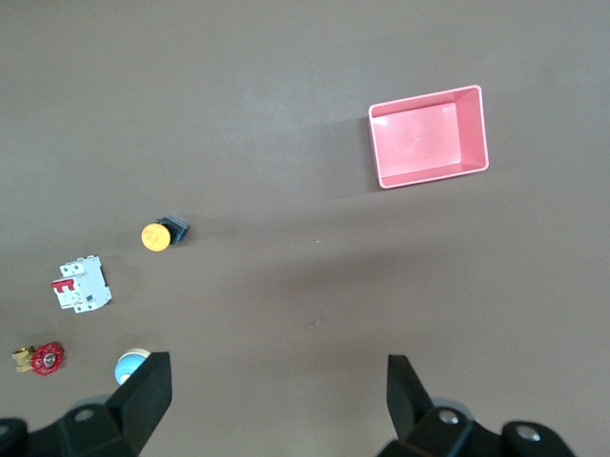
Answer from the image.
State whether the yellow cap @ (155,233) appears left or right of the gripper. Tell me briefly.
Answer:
Left!
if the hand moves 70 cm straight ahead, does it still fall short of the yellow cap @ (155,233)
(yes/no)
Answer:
No.
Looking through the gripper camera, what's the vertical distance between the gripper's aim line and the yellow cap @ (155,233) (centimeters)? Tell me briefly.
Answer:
About 1.5 cm up.
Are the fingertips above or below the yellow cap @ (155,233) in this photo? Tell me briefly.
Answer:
The fingertips appear below the yellow cap @ (155,233) in the photo.
